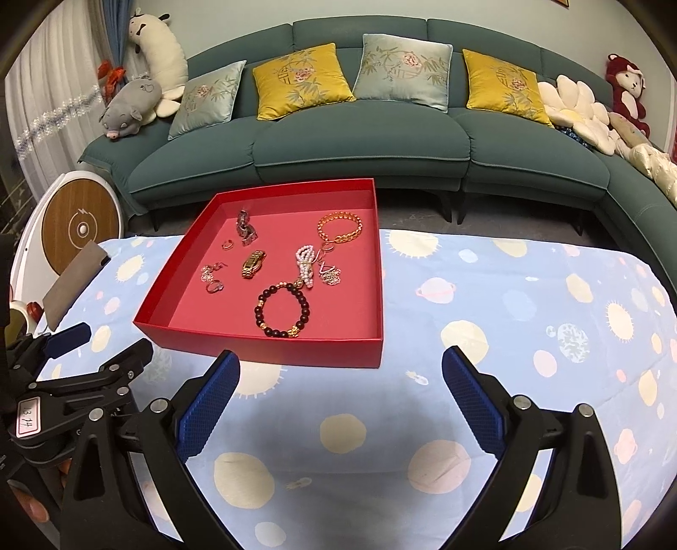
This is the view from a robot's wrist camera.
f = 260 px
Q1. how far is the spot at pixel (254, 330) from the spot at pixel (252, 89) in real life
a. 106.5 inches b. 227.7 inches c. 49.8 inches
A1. c

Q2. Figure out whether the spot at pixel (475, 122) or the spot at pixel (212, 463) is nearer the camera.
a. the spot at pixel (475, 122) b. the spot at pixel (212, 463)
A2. b

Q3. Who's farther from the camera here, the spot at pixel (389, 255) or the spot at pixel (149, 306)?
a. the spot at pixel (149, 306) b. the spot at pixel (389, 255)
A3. b

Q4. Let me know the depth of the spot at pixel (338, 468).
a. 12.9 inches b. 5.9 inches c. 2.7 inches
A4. b

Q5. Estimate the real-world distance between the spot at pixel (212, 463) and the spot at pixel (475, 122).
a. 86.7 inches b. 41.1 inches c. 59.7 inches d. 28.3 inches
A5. b

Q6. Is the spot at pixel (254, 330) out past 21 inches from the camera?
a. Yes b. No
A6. b

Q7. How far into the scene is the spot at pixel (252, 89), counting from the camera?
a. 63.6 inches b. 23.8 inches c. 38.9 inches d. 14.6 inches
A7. c

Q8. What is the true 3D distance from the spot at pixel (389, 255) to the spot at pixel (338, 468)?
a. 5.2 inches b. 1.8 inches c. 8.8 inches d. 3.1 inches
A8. c

